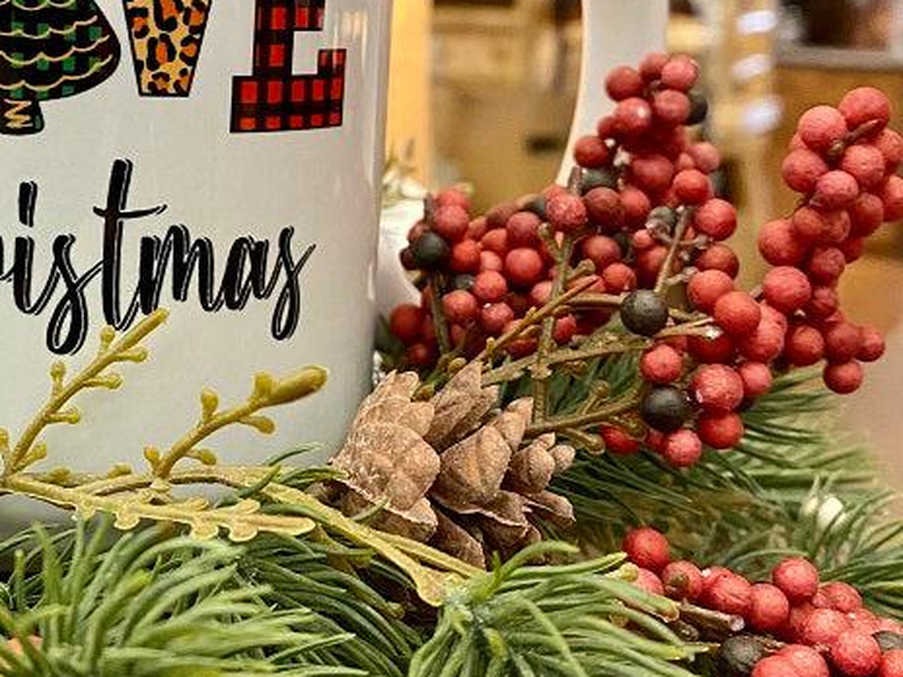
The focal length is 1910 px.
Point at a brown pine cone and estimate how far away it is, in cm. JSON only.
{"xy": [454, 467], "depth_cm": 23.7}
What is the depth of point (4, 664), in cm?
18.1
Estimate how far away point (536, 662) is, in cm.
20.3
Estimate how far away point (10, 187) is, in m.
0.23
